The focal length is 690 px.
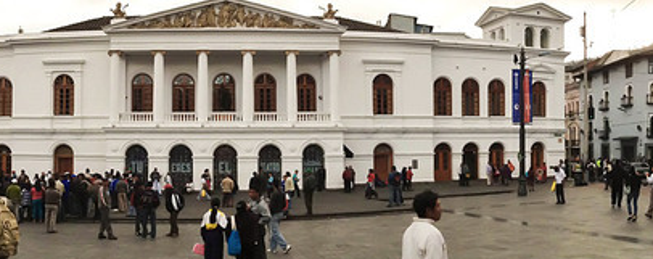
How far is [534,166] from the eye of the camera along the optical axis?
4128 cm

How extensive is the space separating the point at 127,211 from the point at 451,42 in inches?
897

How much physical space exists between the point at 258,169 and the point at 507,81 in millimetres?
15911

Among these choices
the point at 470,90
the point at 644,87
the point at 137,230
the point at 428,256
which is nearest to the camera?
the point at 428,256

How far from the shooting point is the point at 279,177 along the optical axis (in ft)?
111

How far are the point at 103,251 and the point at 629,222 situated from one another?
13042 mm

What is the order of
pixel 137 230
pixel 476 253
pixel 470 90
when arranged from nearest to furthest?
pixel 476 253 → pixel 137 230 → pixel 470 90

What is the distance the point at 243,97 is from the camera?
34072 millimetres

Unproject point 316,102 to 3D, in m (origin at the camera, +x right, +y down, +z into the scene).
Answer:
(-0.62, -1.46, 36.40)

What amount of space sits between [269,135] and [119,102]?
7.73 metres

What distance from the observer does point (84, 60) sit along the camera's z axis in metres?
34.5

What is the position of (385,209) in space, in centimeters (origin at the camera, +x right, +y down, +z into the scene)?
(193, 274, 2446)

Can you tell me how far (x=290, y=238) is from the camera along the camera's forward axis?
16775mm

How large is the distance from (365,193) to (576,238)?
14.7m

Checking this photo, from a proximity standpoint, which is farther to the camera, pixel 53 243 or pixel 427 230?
pixel 53 243

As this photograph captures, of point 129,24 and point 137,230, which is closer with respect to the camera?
point 137,230

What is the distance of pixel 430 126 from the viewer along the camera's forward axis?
38.4 meters

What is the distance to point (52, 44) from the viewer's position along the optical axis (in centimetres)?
3464

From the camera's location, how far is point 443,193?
31.8 metres

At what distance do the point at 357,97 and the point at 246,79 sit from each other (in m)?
6.46

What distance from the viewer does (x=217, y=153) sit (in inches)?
1331

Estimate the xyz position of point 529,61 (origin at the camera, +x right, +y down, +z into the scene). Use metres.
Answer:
(11.44, -3.94, 41.38)
